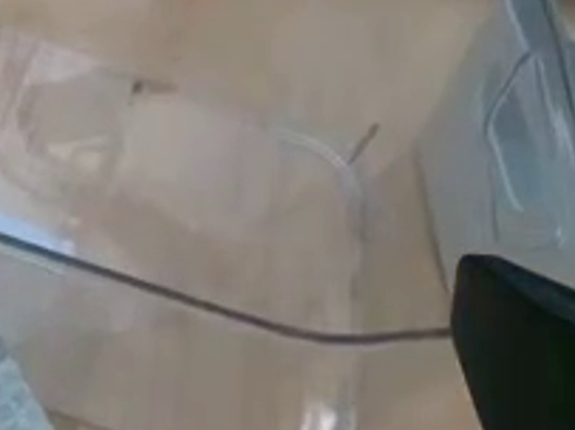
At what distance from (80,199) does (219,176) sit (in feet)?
0.18

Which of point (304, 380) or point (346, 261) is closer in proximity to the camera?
point (304, 380)

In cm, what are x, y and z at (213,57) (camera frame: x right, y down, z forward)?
(-3.2, -6.6, 38.5)

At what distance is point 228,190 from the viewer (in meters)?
0.34

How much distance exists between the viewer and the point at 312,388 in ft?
1.00

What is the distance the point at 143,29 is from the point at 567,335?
312 mm

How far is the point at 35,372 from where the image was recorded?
0.868 feet

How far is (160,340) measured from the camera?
288 mm

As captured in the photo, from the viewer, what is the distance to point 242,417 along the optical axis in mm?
287

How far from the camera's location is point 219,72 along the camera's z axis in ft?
1.25

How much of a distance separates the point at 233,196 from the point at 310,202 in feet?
0.10

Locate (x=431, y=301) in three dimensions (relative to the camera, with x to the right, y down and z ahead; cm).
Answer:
(4.9, 3.0, 34.7)

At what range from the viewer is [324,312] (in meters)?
0.32

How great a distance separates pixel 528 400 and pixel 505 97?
22.1cm

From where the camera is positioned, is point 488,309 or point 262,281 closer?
point 488,309

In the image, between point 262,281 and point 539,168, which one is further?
point 262,281

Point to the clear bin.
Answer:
[35,148]

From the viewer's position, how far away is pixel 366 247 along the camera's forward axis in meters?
0.35
